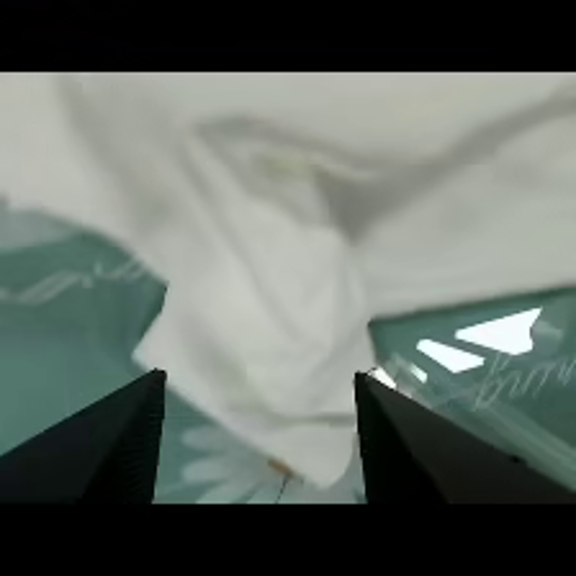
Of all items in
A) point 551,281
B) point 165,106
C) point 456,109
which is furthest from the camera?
point 551,281

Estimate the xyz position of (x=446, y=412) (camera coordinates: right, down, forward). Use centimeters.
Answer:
(9.2, 6.0, 32.1)

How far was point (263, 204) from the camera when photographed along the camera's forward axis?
25.7 cm

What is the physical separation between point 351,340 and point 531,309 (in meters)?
0.103

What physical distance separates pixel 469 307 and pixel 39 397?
20.3 centimetres

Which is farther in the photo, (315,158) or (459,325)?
(459,325)

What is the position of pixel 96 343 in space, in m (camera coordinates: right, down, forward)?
(-0.069, 0.018, 0.248)

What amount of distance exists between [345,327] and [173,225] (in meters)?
0.094

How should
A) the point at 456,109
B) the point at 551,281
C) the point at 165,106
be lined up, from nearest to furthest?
the point at 165,106
the point at 456,109
the point at 551,281

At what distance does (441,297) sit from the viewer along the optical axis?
11.76 inches

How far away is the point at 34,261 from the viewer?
0.231m

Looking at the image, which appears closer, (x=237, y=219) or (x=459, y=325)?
(x=237, y=219)

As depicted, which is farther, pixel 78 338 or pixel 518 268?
pixel 518 268

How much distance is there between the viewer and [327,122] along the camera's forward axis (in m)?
0.257

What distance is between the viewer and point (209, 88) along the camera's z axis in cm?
23.8

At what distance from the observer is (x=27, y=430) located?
0.820 feet

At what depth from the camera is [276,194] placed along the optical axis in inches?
10.14

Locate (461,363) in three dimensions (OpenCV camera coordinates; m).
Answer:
(0.098, 0.034, 0.315)

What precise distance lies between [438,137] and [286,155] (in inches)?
2.88

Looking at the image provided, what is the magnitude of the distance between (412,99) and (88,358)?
6.91 inches

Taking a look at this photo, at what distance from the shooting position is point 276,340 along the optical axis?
0.276 m

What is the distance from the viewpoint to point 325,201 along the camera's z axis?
10.46 inches

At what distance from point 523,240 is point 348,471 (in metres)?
0.144
